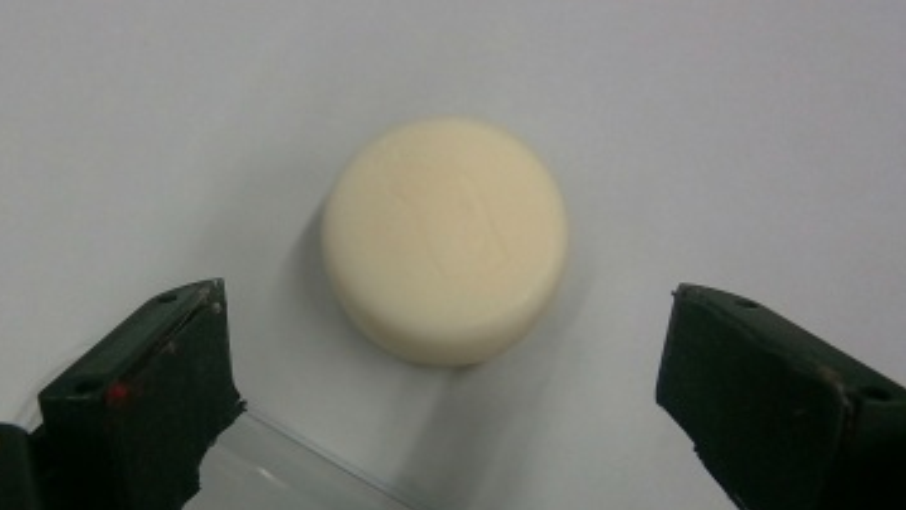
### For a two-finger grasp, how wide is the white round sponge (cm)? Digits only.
6.1

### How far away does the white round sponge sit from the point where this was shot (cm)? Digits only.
13.8

